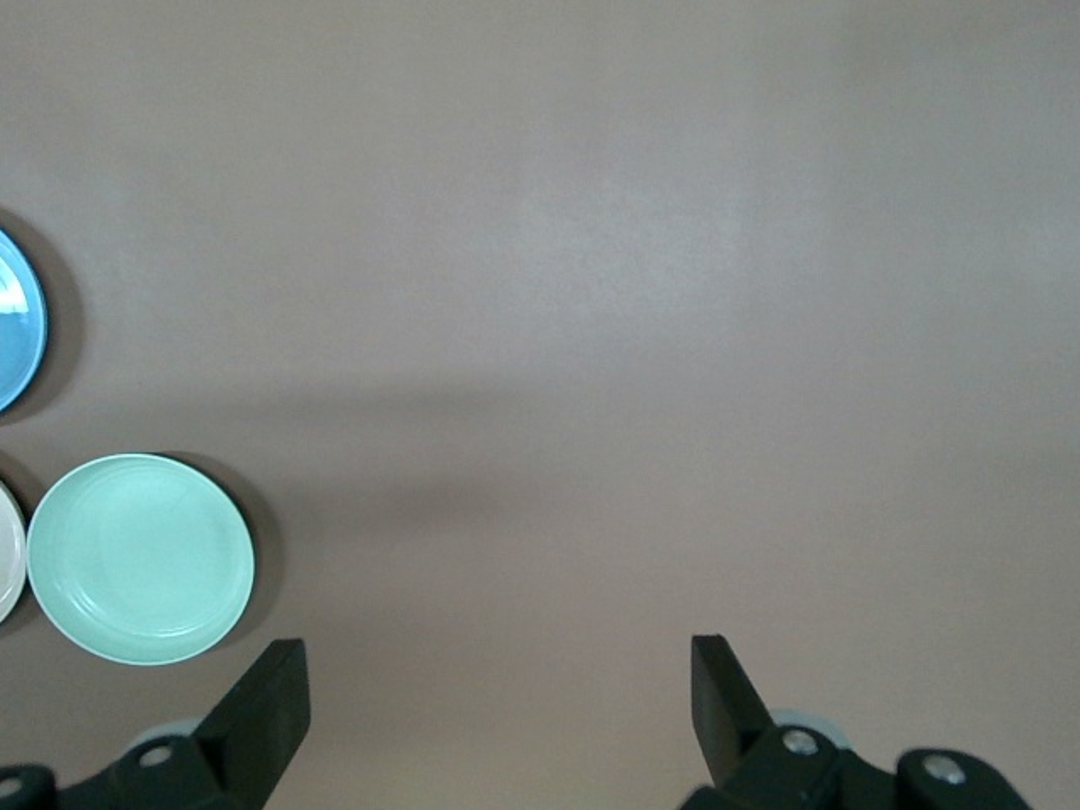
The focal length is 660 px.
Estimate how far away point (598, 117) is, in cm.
55.6
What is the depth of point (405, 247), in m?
0.57
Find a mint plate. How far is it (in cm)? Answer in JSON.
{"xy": [140, 557], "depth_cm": 59.6}
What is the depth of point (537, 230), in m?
0.57
